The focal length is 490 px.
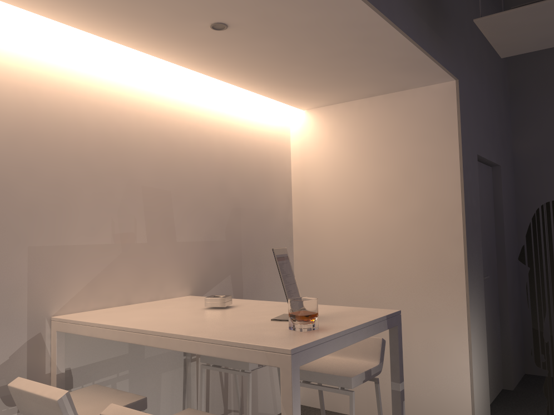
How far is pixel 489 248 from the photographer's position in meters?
4.49

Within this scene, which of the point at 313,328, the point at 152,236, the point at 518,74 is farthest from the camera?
the point at 518,74

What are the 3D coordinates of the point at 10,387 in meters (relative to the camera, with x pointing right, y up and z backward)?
(-1.16, -0.78, -2.15)

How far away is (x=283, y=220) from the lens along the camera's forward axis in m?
4.33

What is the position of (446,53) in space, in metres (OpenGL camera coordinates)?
(1.18, 1.07, -3.43)

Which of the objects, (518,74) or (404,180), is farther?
(518,74)

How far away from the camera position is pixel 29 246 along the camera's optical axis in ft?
8.14

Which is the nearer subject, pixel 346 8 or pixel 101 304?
pixel 346 8

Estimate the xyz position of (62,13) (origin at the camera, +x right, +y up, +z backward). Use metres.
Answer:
(-1.06, 0.96, -2.42)

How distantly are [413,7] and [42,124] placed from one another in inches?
86.3

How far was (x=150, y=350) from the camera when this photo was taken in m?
3.07

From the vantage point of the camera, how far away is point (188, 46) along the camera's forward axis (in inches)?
113

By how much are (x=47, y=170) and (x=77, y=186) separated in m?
0.19

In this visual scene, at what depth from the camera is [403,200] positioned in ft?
12.6

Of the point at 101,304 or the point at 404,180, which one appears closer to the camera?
the point at 101,304

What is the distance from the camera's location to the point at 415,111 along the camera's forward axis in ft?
12.5

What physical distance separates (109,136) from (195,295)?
122 centimetres

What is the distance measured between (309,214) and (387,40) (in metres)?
1.84

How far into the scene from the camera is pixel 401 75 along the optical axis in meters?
3.52

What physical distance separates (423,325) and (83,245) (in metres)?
2.49

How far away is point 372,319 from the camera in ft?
7.35

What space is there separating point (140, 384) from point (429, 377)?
2094 millimetres

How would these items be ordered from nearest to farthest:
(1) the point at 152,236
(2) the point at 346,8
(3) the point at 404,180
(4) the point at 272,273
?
(2) the point at 346,8 < (1) the point at 152,236 < (3) the point at 404,180 < (4) the point at 272,273
